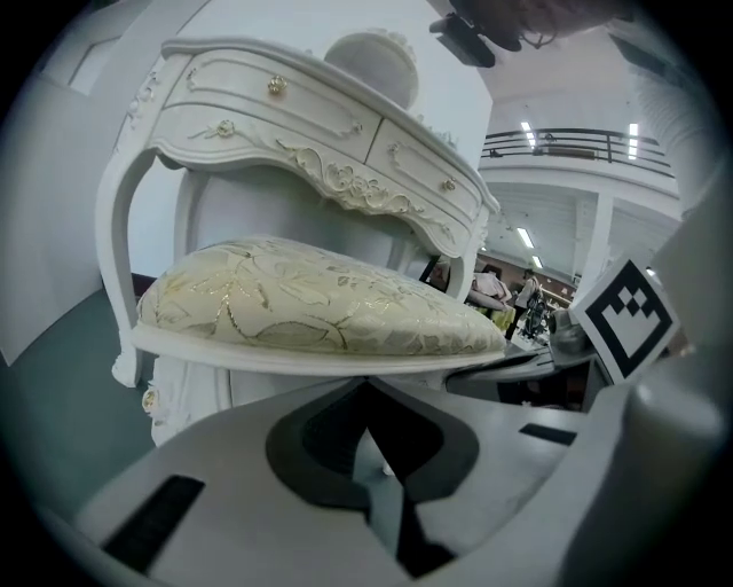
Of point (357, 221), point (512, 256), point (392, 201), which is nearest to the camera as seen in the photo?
point (392, 201)

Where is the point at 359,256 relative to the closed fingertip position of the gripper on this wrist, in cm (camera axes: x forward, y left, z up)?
(68.5, 3.8, 23.3)

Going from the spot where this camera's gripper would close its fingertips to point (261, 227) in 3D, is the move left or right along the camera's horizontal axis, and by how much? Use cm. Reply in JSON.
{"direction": "left", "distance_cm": 38.7}

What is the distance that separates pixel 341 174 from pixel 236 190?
44.4 centimetres

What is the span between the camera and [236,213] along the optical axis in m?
0.496

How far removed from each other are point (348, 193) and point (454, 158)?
0.292m

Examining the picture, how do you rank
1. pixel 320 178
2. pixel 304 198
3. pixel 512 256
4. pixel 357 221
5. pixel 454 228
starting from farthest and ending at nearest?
1. pixel 512 256
2. pixel 357 221
3. pixel 304 198
4. pixel 454 228
5. pixel 320 178

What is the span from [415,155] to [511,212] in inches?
173.16

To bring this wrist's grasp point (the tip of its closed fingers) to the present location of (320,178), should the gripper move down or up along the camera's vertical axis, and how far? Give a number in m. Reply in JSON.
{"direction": "up", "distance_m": 0.260}

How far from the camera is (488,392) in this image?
0.381 ft

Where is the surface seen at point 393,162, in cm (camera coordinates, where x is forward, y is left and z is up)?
(31.2, -5.9, 28.0)

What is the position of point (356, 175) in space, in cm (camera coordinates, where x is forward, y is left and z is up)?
(29.3, 1.7, 22.7)

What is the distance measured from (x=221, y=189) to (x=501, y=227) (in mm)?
5398

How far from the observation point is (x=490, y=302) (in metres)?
0.623

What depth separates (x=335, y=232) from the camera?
0.673 m

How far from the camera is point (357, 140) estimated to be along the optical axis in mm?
270

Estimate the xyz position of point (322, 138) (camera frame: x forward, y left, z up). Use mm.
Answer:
(241, 76, 278)

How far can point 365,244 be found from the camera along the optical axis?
30.28 inches

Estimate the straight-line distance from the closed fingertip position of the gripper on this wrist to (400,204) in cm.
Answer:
35.6

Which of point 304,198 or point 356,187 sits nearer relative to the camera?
point 356,187

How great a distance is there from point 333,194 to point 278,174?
1.164ft

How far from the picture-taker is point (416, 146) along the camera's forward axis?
311 mm

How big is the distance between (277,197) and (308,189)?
0.111 meters

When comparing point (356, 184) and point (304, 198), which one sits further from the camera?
point (304, 198)

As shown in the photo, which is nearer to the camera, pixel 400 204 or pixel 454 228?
pixel 400 204

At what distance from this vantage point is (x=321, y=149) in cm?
24.9

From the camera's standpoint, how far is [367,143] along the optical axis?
27.9 cm
